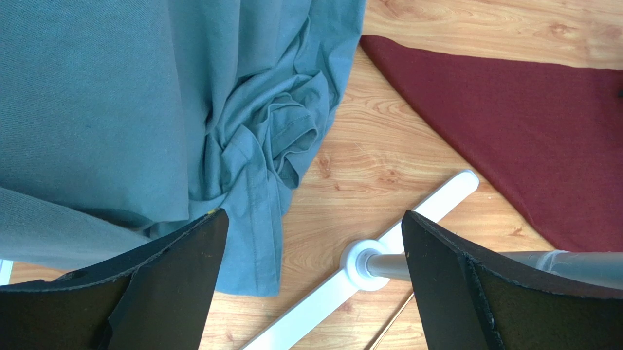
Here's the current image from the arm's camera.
Does the teal fabric shirt at (169,96) appear on the right-hand side relative to the gripper? no
Along the gripper's forward direction, how far do the fingertips have left to the teal fabric shirt at (169,96)? Use a full sentence. Moving straight along its axis, the tool tip reaches the level of the teal fabric shirt at (169,96) after 6.7 cm.
